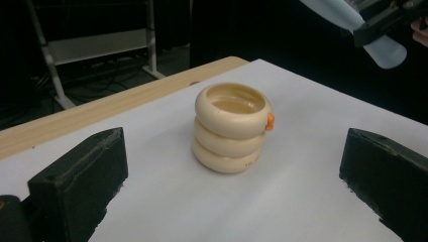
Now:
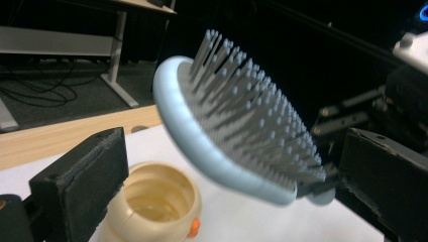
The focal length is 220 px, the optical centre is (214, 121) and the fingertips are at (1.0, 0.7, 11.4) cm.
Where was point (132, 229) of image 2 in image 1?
[222, 123]
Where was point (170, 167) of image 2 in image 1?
[237, 85]
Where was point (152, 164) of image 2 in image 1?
[222, 84]
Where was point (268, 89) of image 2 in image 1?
out of view
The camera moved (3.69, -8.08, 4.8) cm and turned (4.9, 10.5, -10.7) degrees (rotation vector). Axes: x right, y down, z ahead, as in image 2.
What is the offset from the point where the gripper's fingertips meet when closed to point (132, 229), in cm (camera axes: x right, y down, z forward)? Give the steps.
Same point in image 1: (222, 123)
Lens distortion: small
Without the rotation = (222, 123) rotated by (-4.9, -10.5, 10.7) degrees = (179, 140)
Disparity in y = 140 − 229 = -89 px
Pixels from centre = 140 − 121 = 19 px
Depth = (focal length × move down − pixels from centre × move ahead) / disparity = (220 × (-8.08) − 19 × 4.8) / (-89) = (-1777.6 − 91.2) / (-89) = -1868.8 / (-89) = 21.0 cm
Right of the camera = (x − centre x) × depth / focal length = (132 − 214) × 21.0 / 220 = -7.8 cm
Down from the camera = (y − centre y) × depth / focal length = (229 − 121) × 21.0 / 220 = 10.3 cm
Offset = (right, down, depth) − fingertips = (-7.8, 10.3, 21.0) − (1.0, 0.7, 11.4) = (-8.8, 9.6, 9.6) cm
Between the fingers? no
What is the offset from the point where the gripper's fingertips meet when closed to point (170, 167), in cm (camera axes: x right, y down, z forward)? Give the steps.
Same point in image 1: (237, 85)
Lens distortion: small
Without the rotation = (237, 85) rotated by (-4.9, -10.5, 10.7) degrees = (201, 105)
Disparity in y = 105 − 167 = -62 px
Pixels from centre = 105 − 121 = -16 px
Depth = (focal length × move down − pixels from centre × move ahead) / disparity = (220 × (-8.08) − (-16) × 4.8) / (-62) = (-1777.6 − (-76.8)) / (-62) = -1700.8 / (-62) = 27.4 cm
Right of the camera = (x − centre x) × depth / focal length = (170 − 214) × 27.4 / 220 = -5.5 cm
Down from the camera = (y − centre y) × depth / focal length = (167 − 121) × 27.4 / 220 = 5.7 cm
Offset = (right, down, depth) − fingertips = (-5.5, 5.7, 27.4) − (1.0, 0.7, 11.4) = (-6.5, 5.0, 16.0) cm
Between the fingers? no
